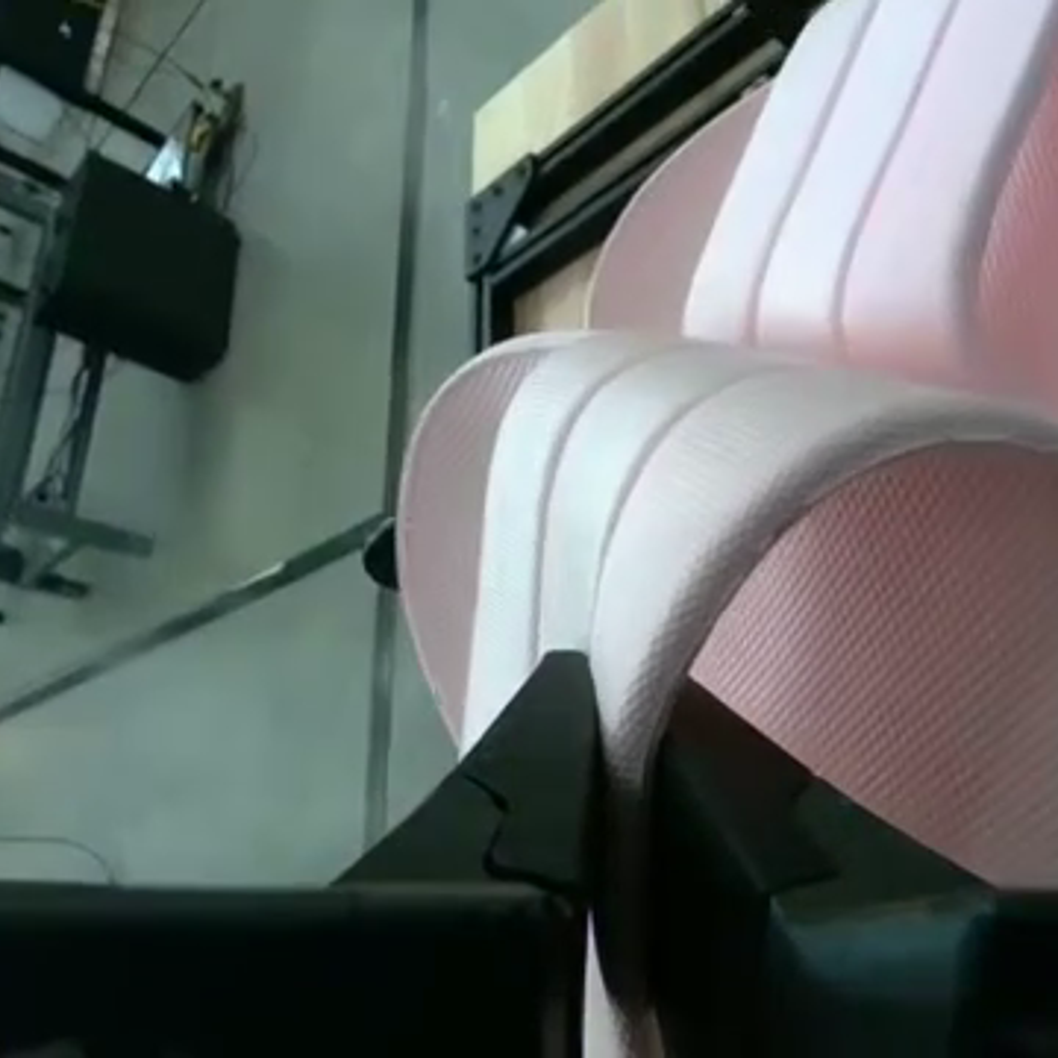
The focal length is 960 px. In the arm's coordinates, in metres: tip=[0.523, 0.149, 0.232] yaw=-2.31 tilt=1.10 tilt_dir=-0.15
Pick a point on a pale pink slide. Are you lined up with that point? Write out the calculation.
Pale pink slide: pixel (983, 562)
Where the gripper would land if lowered straight down: (877, 778)
Offset right in the picture ≈ 0.025 m
Offset up in the picture ≈ 0.024 m
Picture right, in the arm's axes = (cos(yaw), sin(yaw)) = (cos(-2.31), sin(-2.31)) = (-0.674, -0.739)
Picture up, in the arm's axes = (-sin(yaw), cos(yaw)) = (0.739, -0.674)
Move = offset right * picture right + offset up * picture up = 0.025 * (-0.674, -0.739) + 0.024 * (0.739, -0.674) = (0.001, -0.035) m
Goal = tip + move = (0.523, 0.149) + (0.001, -0.035) = (0.524, 0.114) m
Length of the move = sqrt(0.001^2 + (-0.035)^2) = 0.035 m
Lined up (within 0.02 m)? 0.035 >= 0.02, so no
